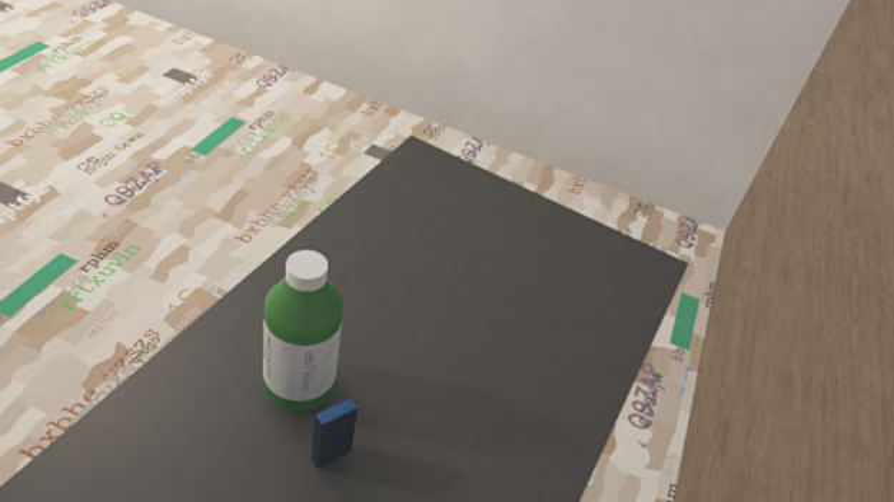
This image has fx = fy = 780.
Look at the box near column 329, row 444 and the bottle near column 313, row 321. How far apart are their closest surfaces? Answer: ~0.040 m
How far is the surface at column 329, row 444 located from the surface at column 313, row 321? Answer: ~0.097 m
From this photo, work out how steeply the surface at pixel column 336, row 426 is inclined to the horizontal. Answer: ~89°
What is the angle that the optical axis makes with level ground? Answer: ~42°
